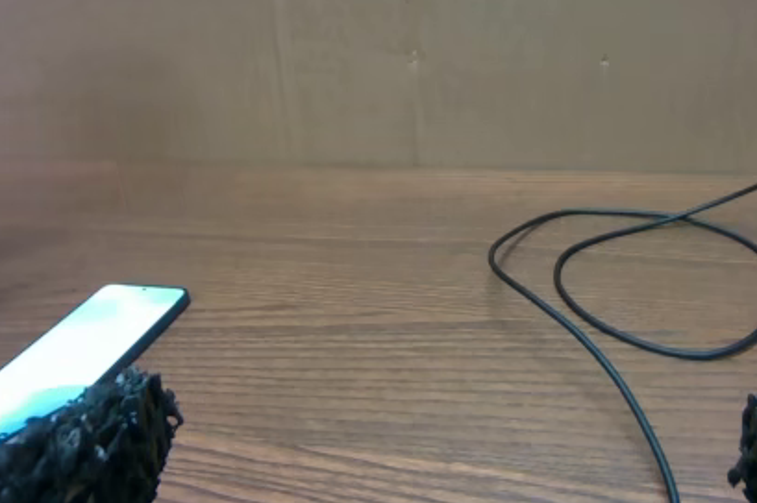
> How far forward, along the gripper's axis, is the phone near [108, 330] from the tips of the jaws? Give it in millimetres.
257
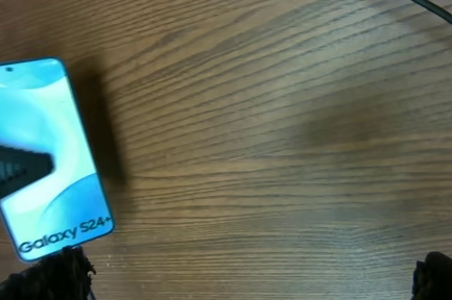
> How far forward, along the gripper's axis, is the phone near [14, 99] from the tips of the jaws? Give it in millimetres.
184
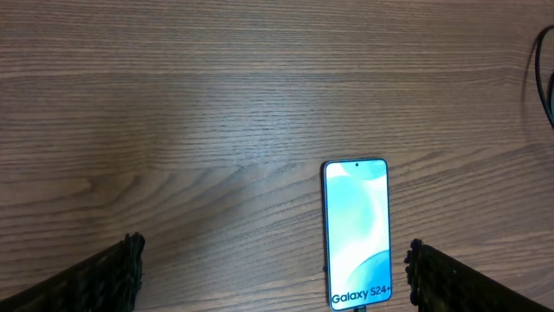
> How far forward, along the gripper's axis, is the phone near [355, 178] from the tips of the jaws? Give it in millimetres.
185
